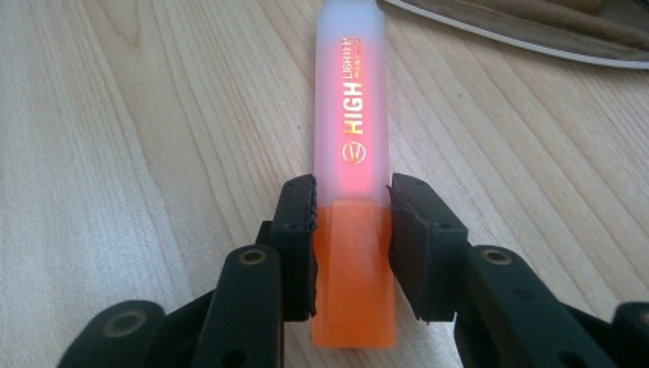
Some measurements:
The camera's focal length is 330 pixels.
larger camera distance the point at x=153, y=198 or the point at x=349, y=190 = the point at x=153, y=198
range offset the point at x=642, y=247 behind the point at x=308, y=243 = 4 centimetres
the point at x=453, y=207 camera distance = 11 centimetres
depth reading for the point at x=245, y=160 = 12 centimetres
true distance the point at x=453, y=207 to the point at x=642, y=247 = 6 centimetres
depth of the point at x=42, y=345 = 10 centimetres
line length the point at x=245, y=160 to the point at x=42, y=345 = 9 centimetres
